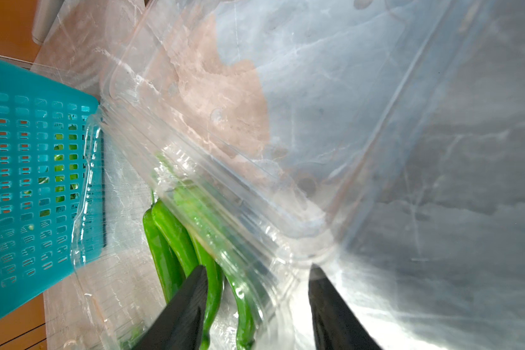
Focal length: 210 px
if the hand moves 8 cm straight ahead, does it still fall short of the teal basket at (25,114) Answer: yes
How far should the end effector advance along its axis to be level with the pepper at (166,263)? Give it in cm. Answer: 4.7 cm
Move the end effector until it points at the teal basket at (25,114) — how far in each direction, sideways and vertical? Give it in cm. Answer: left by 23.0 cm and up by 2.8 cm
